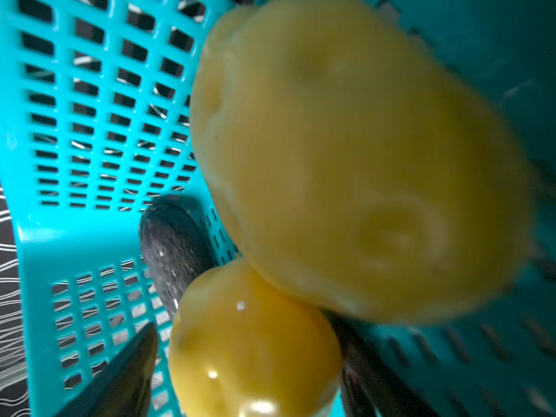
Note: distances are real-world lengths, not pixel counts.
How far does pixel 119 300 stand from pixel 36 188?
0.243ft

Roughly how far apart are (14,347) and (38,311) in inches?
21.26

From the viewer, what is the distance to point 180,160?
0.115 meters

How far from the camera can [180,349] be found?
0.232 feet

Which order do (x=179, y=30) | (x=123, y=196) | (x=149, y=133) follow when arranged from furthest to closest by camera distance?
1. (x=123, y=196)
2. (x=149, y=133)
3. (x=179, y=30)

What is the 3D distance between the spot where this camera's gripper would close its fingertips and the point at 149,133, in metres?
0.090

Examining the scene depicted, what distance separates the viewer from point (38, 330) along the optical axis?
4.27 inches

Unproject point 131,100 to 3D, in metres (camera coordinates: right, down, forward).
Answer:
(-0.059, -0.041, 0.086)

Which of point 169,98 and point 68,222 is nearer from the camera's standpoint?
point 169,98

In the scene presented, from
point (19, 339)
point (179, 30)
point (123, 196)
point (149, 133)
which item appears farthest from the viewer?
point (19, 339)

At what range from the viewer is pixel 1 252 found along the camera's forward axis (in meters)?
0.164

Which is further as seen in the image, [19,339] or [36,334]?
[19,339]

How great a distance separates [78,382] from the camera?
4.45 inches

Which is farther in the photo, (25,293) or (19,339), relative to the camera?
(19,339)

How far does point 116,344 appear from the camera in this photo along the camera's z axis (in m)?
0.125

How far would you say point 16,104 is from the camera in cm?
6.8

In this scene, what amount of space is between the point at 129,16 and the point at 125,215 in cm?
10.7

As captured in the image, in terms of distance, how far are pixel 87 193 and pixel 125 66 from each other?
7.6 cm

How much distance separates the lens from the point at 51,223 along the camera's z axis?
4.70 inches

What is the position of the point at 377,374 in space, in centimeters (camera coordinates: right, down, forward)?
(2.8, 4.4, 7.2)

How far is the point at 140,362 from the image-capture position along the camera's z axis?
67 mm

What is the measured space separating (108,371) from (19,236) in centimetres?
11.5

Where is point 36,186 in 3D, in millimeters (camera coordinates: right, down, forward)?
(-116, -10, 97)

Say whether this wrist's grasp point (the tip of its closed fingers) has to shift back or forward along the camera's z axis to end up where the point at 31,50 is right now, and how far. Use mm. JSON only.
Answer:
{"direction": "back", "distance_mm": 34}

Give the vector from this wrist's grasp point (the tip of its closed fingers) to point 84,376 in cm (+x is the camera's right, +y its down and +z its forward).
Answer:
(-8.6, 3.4, 1.6)

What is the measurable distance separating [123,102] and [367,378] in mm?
123

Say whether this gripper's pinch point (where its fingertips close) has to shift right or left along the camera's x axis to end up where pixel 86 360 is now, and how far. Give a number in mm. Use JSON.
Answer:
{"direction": "left", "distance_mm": 88}
